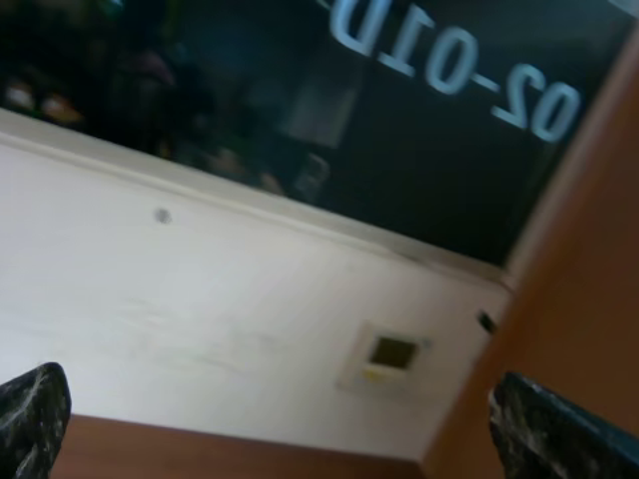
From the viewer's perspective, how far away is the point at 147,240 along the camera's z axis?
1.801 feet

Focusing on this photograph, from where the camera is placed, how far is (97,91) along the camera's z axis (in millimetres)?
515

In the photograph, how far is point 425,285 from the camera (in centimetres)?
70.3

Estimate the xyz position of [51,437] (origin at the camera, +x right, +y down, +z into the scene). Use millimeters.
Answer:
(-54, 40, 83)

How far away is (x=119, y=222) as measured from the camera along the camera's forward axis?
53.1 cm

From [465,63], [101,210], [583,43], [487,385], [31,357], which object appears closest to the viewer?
[101,210]

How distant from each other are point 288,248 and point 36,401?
53.4 centimetres

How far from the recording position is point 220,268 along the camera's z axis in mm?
591

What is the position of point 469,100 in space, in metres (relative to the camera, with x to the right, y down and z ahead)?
(0.223, -0.208, 0.664)

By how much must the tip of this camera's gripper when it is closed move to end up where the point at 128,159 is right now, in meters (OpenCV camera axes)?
(-0.235, -0.137, 0.437)

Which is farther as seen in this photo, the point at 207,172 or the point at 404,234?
the point at 404,234

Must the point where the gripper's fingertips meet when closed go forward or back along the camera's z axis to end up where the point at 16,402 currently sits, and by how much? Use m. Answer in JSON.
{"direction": "back", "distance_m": 0.022}

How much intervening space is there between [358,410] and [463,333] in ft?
0.734

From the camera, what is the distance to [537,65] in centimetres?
67.5

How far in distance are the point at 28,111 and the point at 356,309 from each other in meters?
0.523

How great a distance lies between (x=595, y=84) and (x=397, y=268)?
0.431 metres

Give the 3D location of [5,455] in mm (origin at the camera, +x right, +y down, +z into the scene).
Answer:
(-54, 37, 70)

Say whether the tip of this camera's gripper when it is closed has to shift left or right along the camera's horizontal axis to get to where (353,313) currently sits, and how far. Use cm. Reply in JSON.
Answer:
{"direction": "right", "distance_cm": 5.9}

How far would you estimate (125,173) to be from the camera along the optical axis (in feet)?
1.695

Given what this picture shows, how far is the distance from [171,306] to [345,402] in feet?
1.133

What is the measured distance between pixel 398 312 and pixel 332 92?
352mm

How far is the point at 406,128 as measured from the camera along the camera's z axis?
650 mm

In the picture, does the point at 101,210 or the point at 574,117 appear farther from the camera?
the point at 574,117

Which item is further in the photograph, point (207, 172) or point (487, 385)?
point (487, 385)

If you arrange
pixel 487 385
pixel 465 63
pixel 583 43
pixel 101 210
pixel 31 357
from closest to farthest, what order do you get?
pixel 101 210, pixel 31 357, pixel 465 63, pixel 583 43, pixel 487 385

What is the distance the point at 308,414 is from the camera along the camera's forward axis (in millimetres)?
728

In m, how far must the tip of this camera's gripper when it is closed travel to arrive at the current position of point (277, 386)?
0.632
